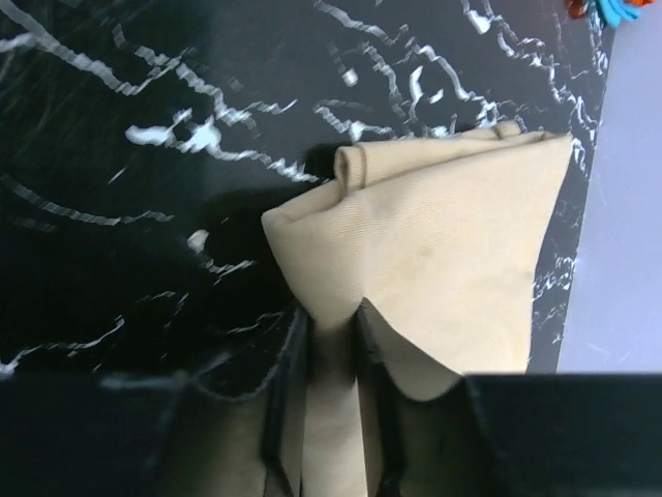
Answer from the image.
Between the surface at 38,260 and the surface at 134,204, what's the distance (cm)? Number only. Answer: 3
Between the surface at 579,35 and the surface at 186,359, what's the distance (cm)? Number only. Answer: 43
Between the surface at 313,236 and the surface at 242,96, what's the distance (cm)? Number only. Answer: 5
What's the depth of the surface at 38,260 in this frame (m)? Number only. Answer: 0.10
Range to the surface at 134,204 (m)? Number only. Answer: 0.11
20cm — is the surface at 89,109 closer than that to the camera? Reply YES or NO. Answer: YES
